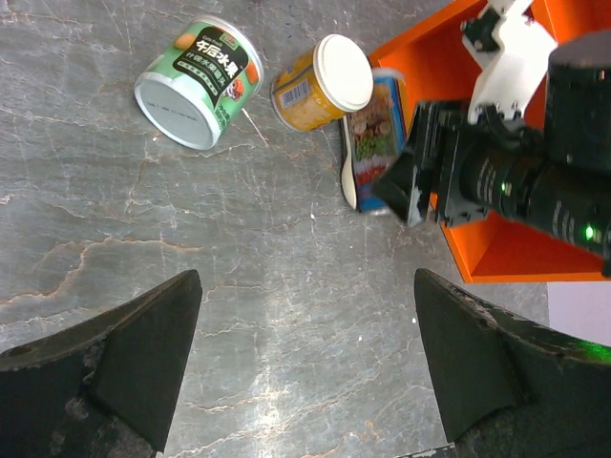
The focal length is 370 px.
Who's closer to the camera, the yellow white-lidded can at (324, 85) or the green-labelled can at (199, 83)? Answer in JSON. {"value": "green-labelled can"}
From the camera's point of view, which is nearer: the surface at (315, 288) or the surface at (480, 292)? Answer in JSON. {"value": "surface at (315, 288)"}
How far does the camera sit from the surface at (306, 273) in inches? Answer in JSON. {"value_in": 14.1}
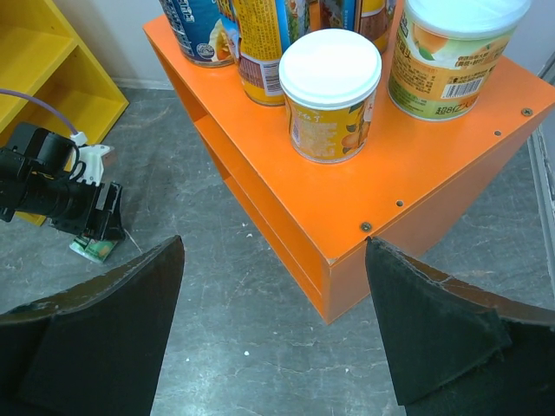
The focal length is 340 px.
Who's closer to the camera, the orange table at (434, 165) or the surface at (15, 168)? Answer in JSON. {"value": "orange table at (434, 165)"}
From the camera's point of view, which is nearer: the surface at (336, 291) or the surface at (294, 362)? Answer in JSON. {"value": "surface at (336, 291)"}
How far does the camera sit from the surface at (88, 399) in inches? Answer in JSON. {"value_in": 3.0}
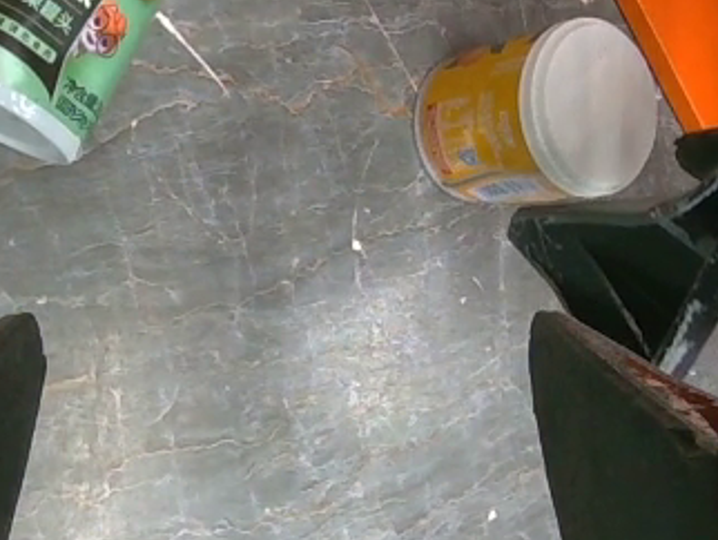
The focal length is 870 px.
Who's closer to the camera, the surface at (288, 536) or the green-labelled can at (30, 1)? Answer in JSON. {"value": "green-labelled can at (30, 1)"}
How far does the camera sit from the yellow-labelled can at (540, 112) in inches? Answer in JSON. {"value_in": 12.3}
